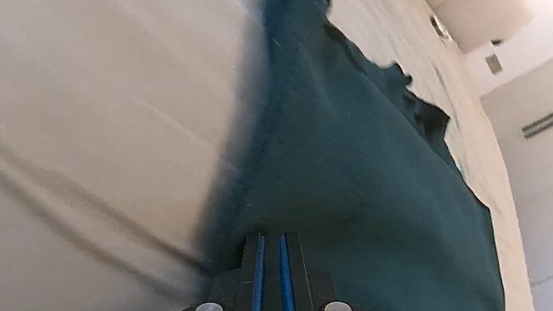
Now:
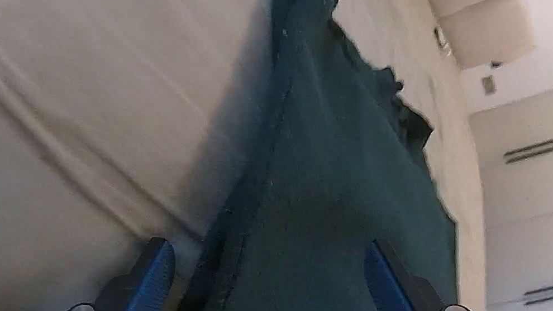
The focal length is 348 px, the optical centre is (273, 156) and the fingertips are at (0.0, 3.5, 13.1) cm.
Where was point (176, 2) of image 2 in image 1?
[160, 29]
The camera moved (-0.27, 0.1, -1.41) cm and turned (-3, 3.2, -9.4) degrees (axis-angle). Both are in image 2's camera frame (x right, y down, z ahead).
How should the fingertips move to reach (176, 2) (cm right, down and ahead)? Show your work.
In image 1: (160, 29)
Lens distortion: too large to triangulate
Depth ≈ 16.7 cm
Right of the camera ≈ -5.1 cm
Down from the camera ≈ -8.2 cm
From the fingertips = (right, down, depth) - fingertips = (-5.1, -8.2, 16.7) - (0.0, 3.5, 13.1) = (-5.1, -11.7, 3.6) cm
Between the fingers? no
